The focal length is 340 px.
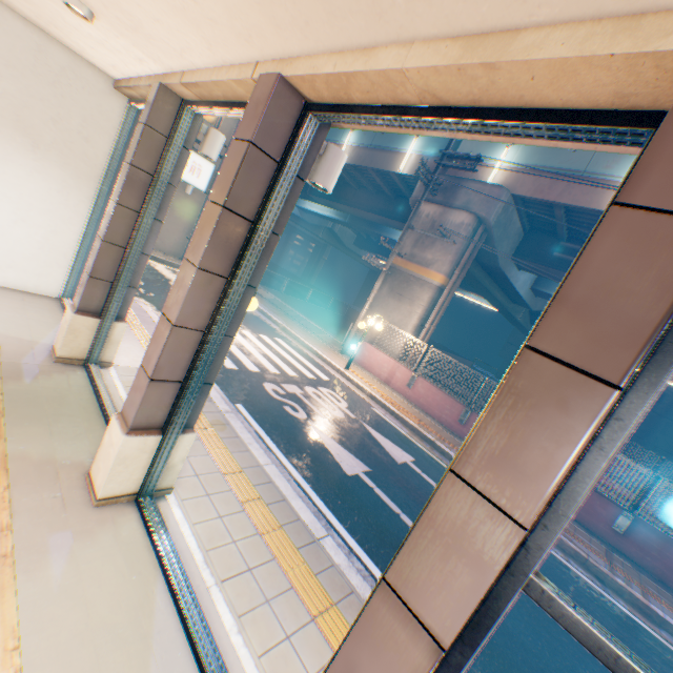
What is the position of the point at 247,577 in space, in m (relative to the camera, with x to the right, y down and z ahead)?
(-0.88, 2.40, 3.34)

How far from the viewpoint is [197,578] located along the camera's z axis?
3.11 meters

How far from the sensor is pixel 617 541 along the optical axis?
8.70 metres

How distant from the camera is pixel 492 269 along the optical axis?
17547 millimetres

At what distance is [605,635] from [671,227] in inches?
56.9

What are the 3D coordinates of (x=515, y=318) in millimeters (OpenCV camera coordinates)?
(14494, -1488, 27203)

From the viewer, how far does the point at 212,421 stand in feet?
18.3

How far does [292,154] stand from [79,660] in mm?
4063

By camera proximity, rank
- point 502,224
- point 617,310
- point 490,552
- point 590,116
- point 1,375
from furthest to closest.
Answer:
point 502,224
point 1,375
point 590,116
point 490,552
point 617,310

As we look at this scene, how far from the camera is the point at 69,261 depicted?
22.8 ft

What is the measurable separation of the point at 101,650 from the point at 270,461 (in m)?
3.35

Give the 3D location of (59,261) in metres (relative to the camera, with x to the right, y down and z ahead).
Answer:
(-5.64, -1.53, 6.84)

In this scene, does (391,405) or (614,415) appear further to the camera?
(391,405)

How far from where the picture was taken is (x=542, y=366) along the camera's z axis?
122cm

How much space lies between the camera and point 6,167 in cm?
580

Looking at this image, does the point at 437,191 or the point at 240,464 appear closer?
the point at 240,464

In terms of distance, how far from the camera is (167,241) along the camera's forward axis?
1758 centimetres

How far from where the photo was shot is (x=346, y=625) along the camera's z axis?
3355 mm

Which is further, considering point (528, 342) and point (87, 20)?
point (87, 20)

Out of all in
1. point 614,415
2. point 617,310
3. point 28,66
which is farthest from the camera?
point 28,66

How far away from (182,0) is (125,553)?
465 centimetres

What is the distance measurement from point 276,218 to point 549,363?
2719mm

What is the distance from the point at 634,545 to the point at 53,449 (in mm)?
12354
